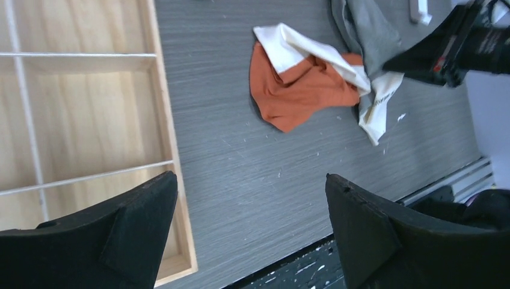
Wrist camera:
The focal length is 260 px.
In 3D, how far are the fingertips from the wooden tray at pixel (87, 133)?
approximately 20.6 centimeters
